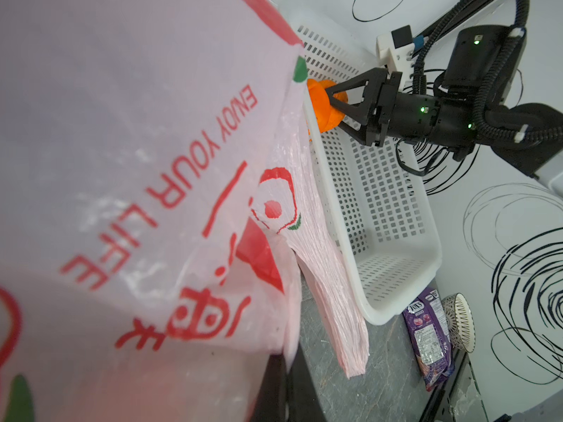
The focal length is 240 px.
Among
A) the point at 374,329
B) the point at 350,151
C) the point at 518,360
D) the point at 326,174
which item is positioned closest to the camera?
the point at 326,174

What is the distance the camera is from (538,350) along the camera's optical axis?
0.525 metres

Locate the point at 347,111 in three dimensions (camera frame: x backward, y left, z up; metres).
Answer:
(-0.323, -0.090, 0.127)

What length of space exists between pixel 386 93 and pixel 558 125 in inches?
6.69

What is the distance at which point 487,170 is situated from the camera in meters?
0.557

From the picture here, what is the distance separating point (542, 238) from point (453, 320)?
0.859ft

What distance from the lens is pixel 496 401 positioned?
1.937 ft

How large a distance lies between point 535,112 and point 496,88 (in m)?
0.045

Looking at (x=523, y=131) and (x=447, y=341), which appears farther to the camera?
(x=447, y=341)

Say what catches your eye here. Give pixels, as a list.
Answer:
- pink plastic bag (96, 183)

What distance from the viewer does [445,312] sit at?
502mm

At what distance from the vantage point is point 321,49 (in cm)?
33.1

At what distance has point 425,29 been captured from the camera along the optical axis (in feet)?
1.927

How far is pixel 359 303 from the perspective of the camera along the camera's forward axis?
232 millimetres

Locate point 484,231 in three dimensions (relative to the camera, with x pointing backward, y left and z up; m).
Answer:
(-0.573, -0.501, -0.047)

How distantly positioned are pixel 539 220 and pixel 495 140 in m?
0.412

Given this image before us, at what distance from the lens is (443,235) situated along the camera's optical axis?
63.8 centimetres

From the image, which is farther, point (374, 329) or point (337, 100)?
point (374, 329)
